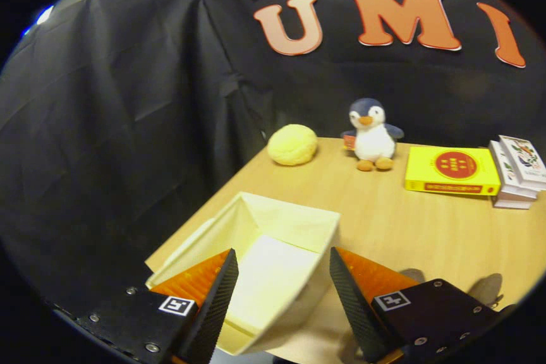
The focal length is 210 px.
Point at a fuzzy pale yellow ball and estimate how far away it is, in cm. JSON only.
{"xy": [292, 145], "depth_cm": 65.4}
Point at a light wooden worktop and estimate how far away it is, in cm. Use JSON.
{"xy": [437, 235], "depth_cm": 32.0}
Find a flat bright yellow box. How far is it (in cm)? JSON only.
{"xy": [451, 170], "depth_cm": 39.6}
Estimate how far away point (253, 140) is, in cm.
123.0
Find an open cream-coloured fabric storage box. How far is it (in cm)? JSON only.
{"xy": [273, 248], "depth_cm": 41.3}
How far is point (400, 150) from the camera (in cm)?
61.0
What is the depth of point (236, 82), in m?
1.04
